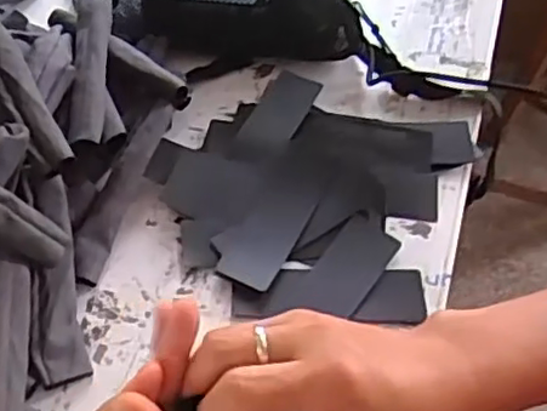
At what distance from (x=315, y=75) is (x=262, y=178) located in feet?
0.481

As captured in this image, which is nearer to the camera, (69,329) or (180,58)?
(69,329)

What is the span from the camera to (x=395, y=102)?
0.745 meters

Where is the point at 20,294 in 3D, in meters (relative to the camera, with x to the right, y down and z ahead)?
(-0.195, 0.069, 0.551)

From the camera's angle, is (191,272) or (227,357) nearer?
(227,357)

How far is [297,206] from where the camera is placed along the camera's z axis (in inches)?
25.63

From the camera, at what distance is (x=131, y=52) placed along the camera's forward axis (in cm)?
69.8

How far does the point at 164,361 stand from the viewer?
34.8 centimetres

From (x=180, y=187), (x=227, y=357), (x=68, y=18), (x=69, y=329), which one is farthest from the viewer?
(x=68, y=18)

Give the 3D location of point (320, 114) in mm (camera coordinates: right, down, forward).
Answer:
(45, -89, 720)

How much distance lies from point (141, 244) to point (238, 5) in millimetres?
295

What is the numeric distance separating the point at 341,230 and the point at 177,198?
143 mm

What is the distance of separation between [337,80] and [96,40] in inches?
9.79

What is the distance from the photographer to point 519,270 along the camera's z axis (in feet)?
5.049

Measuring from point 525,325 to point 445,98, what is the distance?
1.229ft

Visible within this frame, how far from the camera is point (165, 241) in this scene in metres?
0.638

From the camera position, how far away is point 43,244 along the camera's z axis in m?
0.562

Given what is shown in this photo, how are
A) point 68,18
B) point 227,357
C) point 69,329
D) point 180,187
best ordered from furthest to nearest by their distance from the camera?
point 68,18, point 180,187, point 69,329, point 227,357

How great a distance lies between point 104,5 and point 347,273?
361mm

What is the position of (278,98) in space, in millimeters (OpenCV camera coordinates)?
(4, -106, 724)

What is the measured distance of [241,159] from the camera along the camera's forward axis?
0.678m

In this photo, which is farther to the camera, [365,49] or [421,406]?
[365,49]

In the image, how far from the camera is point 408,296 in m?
0.619
